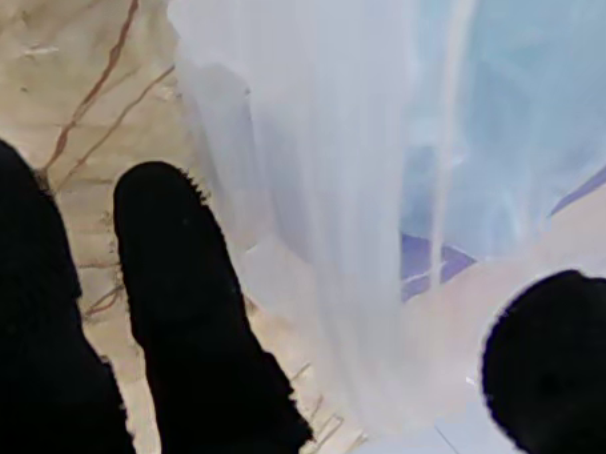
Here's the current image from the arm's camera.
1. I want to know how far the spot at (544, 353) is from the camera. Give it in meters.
0.109 meters
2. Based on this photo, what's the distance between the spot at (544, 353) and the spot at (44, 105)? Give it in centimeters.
11.0 centimeters
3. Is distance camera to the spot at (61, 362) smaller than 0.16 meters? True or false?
True
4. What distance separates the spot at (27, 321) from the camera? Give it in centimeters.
8.8 centimeters
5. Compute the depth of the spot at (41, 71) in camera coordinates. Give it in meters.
0.151 meters
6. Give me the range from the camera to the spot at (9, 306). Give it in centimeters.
8.8 centimeters
